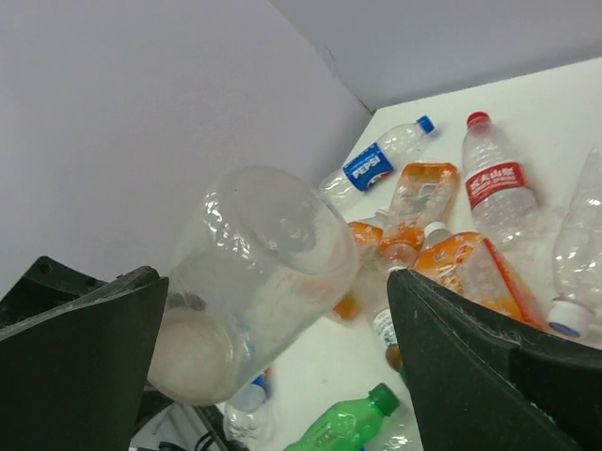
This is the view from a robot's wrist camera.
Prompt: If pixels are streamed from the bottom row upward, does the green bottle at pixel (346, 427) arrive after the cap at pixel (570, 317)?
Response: No.

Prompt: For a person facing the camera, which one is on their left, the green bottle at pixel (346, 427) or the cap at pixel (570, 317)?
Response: The cap.

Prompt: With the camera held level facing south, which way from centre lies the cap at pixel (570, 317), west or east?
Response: West.

